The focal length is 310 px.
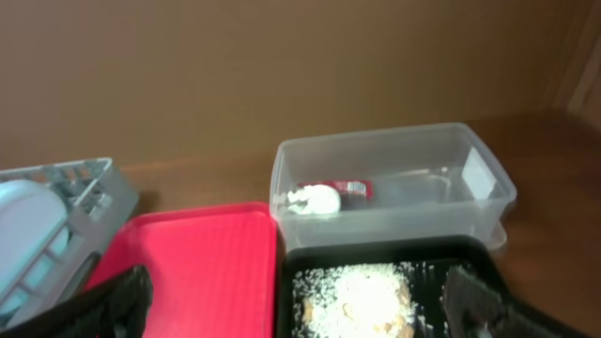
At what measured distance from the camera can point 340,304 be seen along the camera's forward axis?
398mm

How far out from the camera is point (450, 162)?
548mm

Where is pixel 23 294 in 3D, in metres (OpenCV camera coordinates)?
(-0.363, 0.167, 0.399)

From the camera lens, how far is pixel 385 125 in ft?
2.27

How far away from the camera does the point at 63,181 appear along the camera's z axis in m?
0.60

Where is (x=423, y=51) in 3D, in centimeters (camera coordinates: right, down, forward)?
(24.4, -22.8, 59.0)

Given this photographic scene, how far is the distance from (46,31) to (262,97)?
414 mm

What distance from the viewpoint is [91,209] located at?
0.52 m

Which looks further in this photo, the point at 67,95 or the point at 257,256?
the point at 67,95

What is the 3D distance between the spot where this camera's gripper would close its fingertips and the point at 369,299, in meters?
0.34

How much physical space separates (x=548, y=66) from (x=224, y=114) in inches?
26.58

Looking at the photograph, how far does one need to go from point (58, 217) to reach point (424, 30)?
0.69 metres

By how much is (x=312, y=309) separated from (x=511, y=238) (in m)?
0.30

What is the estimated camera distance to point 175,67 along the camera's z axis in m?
0.60

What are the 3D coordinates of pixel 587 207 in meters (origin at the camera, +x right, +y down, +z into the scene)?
(0.442, 0.059, 0.460)

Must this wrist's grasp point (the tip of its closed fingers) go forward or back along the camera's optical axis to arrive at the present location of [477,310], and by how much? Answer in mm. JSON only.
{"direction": "back", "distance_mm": 17}

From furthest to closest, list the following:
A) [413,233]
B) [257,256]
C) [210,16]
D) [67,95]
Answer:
1. [67,95]
2. [210,16]
3. [257,256]
4. [413,233]

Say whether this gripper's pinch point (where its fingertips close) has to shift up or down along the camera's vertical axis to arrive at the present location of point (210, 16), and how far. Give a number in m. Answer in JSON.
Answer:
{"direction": "up", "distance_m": 0.310}

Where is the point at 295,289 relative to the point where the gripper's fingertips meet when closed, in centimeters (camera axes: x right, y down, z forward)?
(-0.3, 13.5, 33.1)

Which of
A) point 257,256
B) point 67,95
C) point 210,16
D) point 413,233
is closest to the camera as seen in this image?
point 413,233

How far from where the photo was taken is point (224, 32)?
1.857ft

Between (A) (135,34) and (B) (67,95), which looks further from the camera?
(B) (67,95)

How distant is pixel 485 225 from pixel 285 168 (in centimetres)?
30.5

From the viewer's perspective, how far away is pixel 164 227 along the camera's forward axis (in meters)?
0.56

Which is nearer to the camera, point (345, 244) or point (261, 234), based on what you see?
point (345, 244)

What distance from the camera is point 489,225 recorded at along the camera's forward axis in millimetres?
402

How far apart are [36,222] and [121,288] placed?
1.539ft
